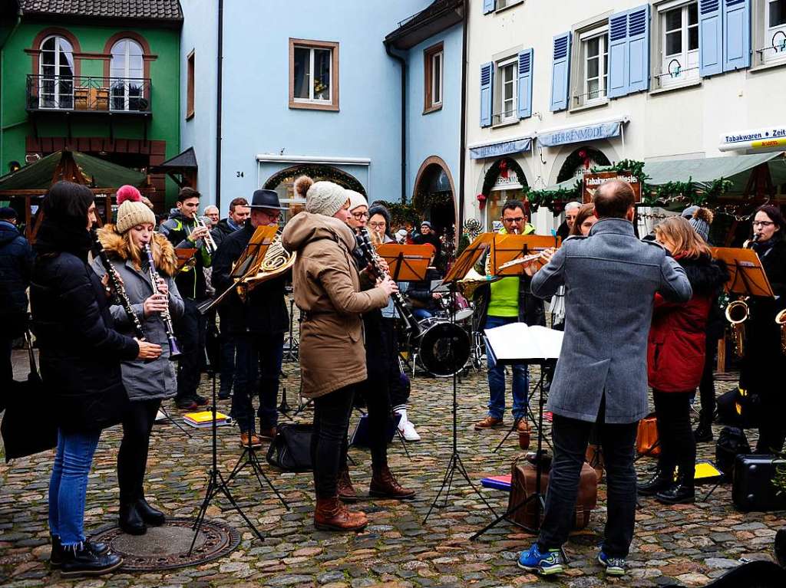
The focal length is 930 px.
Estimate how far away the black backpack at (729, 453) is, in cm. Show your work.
Endpoints: (729, 426), (729, 480)
Real size ≈ 38.2 cm
Apparent size = 480 - 426 = 54 px
Distance = focal length × real size / apparent size = 930 × 38.2 / 54 = 657.9 cm
